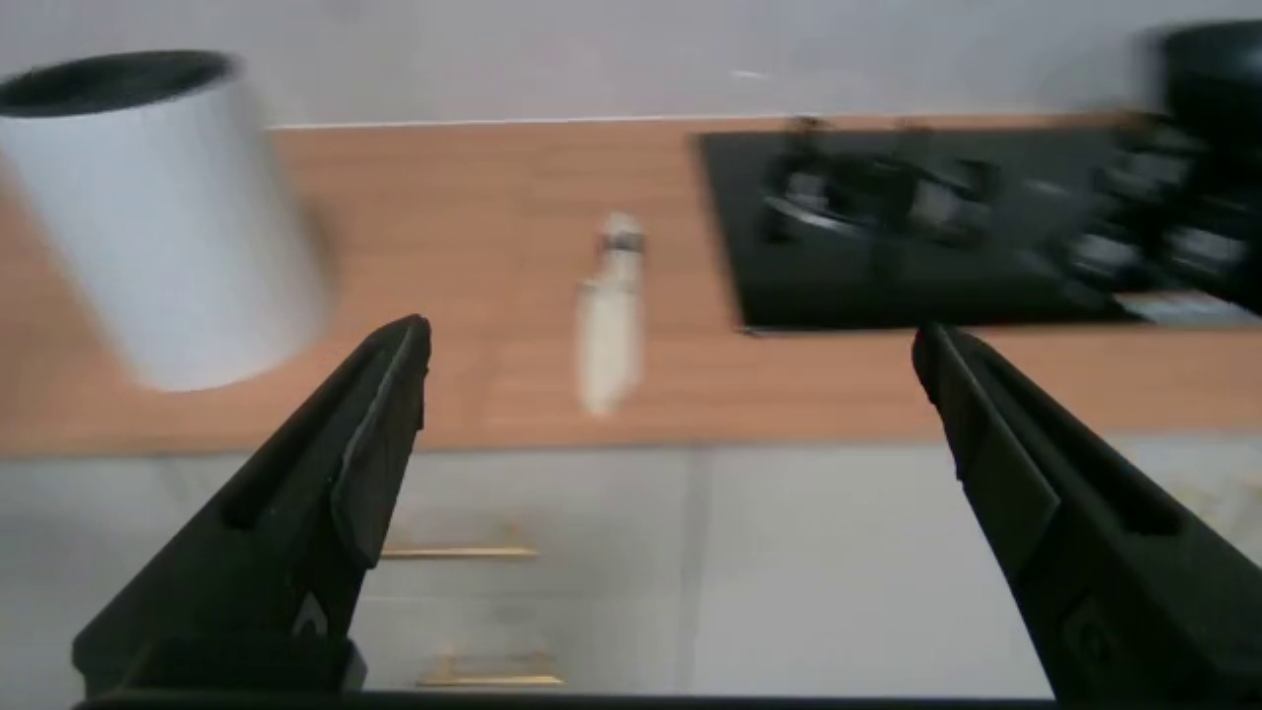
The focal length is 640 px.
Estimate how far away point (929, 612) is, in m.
0.651
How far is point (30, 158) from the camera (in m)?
0.338
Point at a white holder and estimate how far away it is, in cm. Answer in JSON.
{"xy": [168, 208], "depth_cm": 37.7}
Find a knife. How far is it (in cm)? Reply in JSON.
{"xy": [608, 340], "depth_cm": 47.5}
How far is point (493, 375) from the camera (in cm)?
46.5
